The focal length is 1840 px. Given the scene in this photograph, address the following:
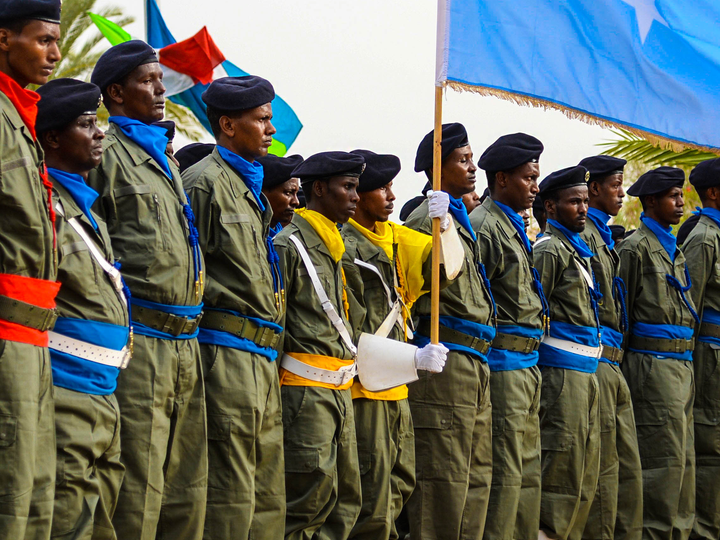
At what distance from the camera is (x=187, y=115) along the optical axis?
72.0 feet

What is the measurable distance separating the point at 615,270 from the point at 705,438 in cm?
140

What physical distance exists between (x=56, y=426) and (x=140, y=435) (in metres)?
0.49

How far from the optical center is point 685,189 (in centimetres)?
2078

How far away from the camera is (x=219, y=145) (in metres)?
7.79

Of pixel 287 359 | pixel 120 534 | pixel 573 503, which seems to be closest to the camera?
pixel 120 534

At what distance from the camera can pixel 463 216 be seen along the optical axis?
9.53 meters

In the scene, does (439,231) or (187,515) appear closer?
(187,515)

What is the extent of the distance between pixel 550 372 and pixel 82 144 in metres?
4.22

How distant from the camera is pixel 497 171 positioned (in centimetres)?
996

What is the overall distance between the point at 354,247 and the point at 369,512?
1278mm

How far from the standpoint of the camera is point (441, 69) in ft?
28.0

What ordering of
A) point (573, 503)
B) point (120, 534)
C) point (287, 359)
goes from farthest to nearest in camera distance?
point (573, 503) > point (287, 359) > point (120, 534)

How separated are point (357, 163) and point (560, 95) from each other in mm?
1243

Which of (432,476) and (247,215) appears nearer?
(247,215)

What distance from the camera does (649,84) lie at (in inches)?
380

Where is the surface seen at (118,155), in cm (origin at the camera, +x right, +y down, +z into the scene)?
(-91, -43, 694)

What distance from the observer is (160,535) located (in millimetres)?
6910

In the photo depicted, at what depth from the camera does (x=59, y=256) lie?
625 centimetres

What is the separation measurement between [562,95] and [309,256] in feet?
5.72

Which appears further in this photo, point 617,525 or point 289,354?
point 617,525

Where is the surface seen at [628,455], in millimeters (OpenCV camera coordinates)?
(1526, 1059, 10686)

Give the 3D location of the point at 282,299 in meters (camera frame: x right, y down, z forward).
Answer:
(-0.32, 0.12, 7.66)
